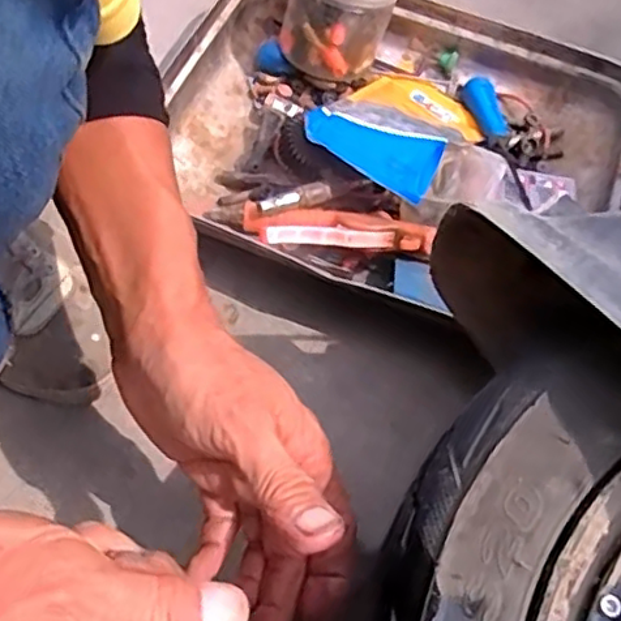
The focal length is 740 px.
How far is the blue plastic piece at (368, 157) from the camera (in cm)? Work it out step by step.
Opposite edges: (303, 132), (438, 167)
True size ≈ 10.1 cm
Size in the image = sqrt((438 - 303)^2 + (167 - 132)^2) = 139 px
Depth = focal length * true size / size in the image = 740 * 10.1 / 139 = 53.8 cm
